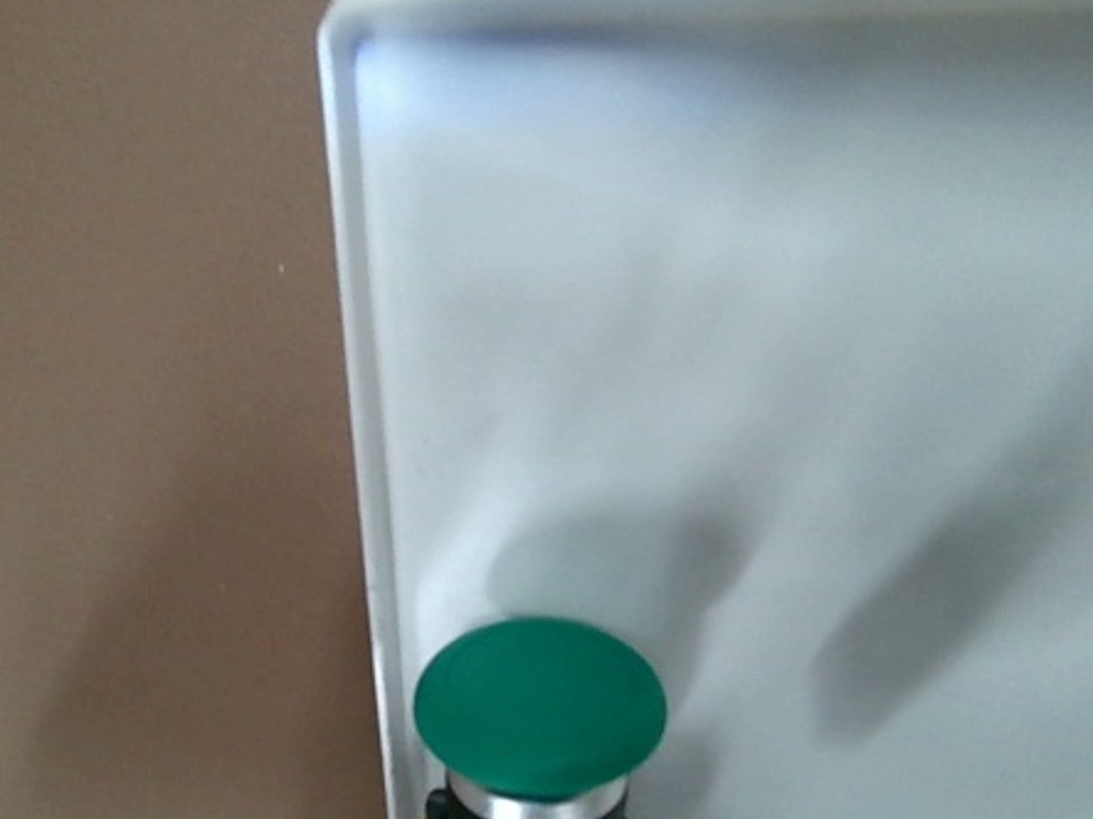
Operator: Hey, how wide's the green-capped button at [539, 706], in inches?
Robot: 2.0 inches
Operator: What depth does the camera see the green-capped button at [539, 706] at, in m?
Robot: 0.192 meters
